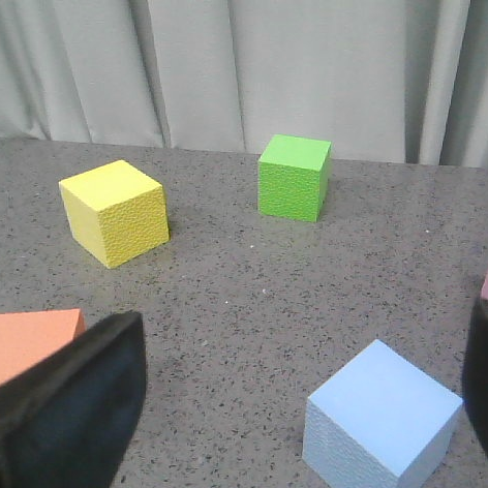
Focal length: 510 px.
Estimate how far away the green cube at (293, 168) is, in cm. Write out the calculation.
Real size: about 8.1 cm
Opposite edges: (287, 217), (298, 138)
Apparent size = sqrt((298 - 287)^2 + (217 - 138)^2) = 80 px
Distance from the camera = focal length * real size / apparent size = 510 * 8.1 / 80 = 51.6 cm
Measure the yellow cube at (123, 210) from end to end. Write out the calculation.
Real size: about 8.7 cm
Opposite edges: (71, 229), (164, 197)
Apparent size = sqrt((164 - 71)^2 + (229 - 197)^2) = 98 px
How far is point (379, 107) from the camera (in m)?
0.58
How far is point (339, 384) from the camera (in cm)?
27.8
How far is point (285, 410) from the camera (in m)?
0.33
